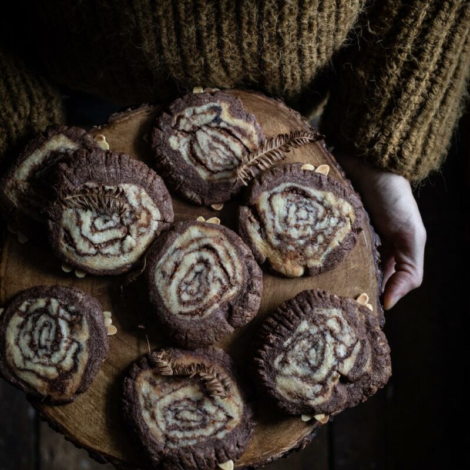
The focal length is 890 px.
How long is the dried fern sprig at (274, 152), as best you can tell?
a: 55 mm
b: 10 mm
c: 31 mm
d: 18 mm
Answer: a: 55 mm
Would you mind estimating how wide the dried fern sprig at (274, 152) is?
Answer: 15 mm.
Report the depth value at the dried fern sprig at (274, 152).
a: 272 mm
b: 1092 mm
c: 546 mm
d: 2187 mm
Answer: c: 546 mm
the chocolate swirl cookie at (321, 353) how wide
a: 134 mm
b: 81 mm
Answer: b: 81 mm
